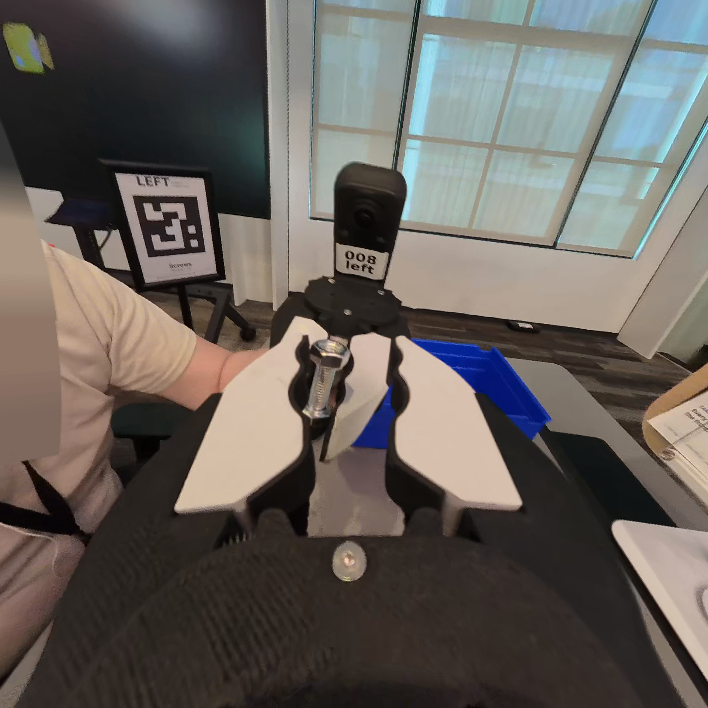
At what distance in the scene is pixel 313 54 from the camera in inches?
87.68

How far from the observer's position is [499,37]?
83.06 inches

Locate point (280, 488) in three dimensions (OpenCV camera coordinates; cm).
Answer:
(-1.7, 3.1, 6.8)

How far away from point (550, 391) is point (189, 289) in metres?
1.752

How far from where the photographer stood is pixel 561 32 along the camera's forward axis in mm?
2072

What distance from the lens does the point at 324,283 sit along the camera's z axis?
0.233 meters

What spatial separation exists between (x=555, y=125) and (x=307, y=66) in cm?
195.2

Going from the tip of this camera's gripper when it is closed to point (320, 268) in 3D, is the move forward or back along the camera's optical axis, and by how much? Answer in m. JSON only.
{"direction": "forward", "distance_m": 2.765}

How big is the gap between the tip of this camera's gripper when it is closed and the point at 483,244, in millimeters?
2959

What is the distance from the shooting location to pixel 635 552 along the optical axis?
362mm

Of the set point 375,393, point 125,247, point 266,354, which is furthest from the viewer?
point 125,247

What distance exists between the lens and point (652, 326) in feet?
8.706

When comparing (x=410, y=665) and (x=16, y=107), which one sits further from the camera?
(x=16, y=107)

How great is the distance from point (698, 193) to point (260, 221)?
11.723ft

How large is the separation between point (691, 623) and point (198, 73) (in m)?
1.813

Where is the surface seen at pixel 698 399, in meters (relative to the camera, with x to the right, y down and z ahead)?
(0.379, 0.050, 0.326)

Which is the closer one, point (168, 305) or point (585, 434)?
point (585, 434)

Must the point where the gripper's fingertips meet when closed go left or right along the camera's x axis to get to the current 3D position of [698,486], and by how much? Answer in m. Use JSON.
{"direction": "right", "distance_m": 0.332}

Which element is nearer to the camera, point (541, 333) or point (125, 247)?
point (125, 247)

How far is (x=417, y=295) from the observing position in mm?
2940

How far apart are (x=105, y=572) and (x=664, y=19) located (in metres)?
3.689

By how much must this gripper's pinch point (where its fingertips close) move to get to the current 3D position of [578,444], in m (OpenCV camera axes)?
(0.396, 0.166, 0.376)

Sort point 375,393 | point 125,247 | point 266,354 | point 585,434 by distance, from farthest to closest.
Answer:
point 125,247 > point 585,434 > point 375,393 > point 266,354

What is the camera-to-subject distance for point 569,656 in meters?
0.041

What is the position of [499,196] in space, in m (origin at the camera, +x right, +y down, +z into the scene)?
(1.259, -1.364, 2.571)

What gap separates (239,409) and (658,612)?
0.493m

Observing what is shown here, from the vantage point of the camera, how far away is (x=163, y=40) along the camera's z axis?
1.077 meters
